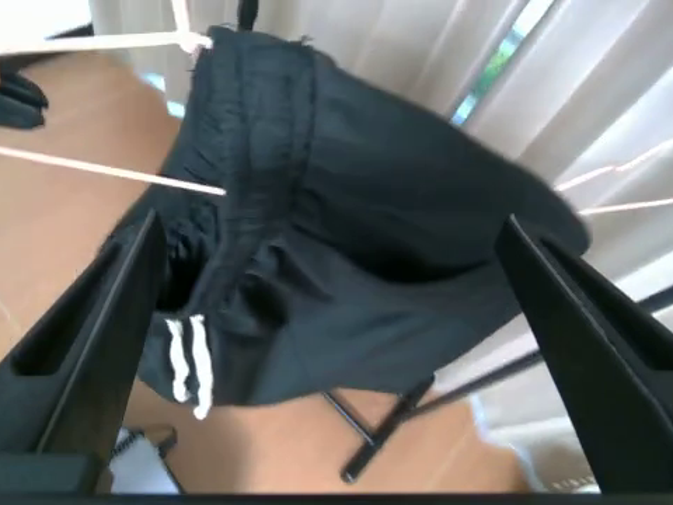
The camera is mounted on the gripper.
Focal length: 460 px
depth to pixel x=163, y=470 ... 868 mm
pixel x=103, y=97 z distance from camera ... 1559 mm
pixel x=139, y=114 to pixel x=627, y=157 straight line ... 1478 mm
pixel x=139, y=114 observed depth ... 1569 mm
